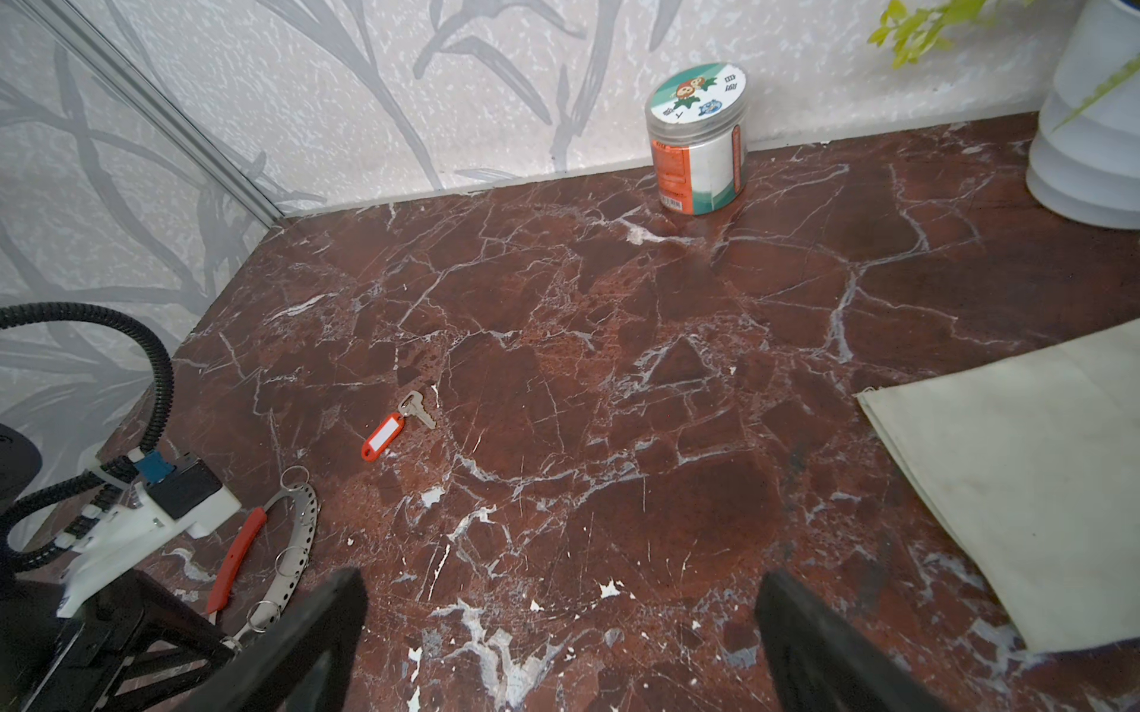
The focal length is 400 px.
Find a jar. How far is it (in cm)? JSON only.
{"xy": [694, 110], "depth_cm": 32.1}
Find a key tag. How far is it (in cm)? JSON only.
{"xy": [389, 428], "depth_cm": 37.5}
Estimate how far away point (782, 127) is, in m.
0.417
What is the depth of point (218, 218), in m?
0.704
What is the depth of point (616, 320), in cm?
35.3
